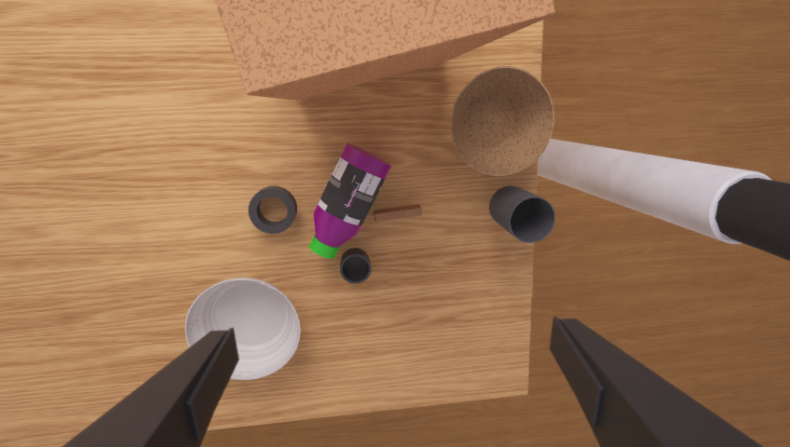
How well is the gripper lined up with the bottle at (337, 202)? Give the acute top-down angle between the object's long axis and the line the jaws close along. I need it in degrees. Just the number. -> 61
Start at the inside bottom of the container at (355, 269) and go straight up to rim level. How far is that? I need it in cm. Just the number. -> 2
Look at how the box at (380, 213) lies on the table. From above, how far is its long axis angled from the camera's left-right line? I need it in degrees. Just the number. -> 7
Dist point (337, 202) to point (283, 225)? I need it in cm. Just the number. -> 7
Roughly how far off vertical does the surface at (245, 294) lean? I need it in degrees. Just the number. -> 90
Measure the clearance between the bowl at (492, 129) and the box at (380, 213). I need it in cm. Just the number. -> 7
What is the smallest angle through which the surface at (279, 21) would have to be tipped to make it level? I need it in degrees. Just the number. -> 0
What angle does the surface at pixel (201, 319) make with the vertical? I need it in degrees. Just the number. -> 30
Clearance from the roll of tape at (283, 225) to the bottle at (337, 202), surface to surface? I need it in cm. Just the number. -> 2
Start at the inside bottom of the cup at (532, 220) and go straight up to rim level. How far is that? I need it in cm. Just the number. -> 6
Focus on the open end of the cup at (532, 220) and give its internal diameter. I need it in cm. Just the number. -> 5
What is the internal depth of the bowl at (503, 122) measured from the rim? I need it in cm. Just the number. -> 5
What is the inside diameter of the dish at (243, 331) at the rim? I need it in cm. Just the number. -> 12
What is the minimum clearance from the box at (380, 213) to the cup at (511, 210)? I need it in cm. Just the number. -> 8
